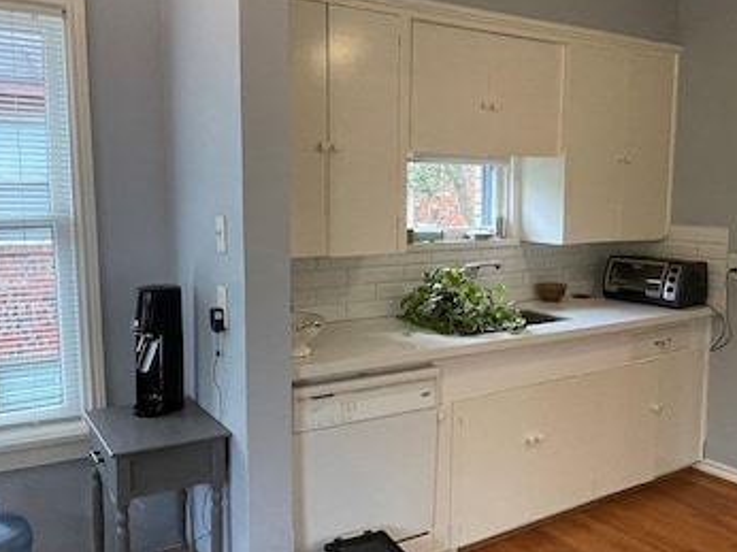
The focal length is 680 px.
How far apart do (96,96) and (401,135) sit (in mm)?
1121

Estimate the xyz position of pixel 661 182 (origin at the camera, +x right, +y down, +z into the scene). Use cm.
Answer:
(157, -51, 361)

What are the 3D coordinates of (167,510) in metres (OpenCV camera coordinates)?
(-0.75, 0.88, 2.63)

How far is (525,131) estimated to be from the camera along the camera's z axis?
3.07 m

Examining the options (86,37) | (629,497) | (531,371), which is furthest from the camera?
(629,497)

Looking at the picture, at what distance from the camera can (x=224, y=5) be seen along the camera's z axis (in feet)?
6.45

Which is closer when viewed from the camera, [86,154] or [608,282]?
[86,154]

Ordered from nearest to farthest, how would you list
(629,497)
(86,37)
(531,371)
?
(86,37) → (531,371) → (629,497)

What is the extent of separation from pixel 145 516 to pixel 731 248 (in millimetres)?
2953

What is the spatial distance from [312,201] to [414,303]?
70cm

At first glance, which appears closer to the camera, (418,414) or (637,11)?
(418,414)

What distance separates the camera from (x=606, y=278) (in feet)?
12.1

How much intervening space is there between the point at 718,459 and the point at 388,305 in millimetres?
1962

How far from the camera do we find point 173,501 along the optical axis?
264 centimetres

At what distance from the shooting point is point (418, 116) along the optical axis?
275 cm

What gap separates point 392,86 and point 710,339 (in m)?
2.16

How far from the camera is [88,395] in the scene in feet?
8.12

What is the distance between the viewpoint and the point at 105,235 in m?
2.44

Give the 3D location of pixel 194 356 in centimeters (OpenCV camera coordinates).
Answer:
(-61, 28, 244)

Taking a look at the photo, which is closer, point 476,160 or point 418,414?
point 418,414

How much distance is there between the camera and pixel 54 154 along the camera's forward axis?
92.5 inches

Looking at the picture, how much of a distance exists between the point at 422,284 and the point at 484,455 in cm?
77

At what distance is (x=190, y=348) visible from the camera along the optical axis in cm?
247
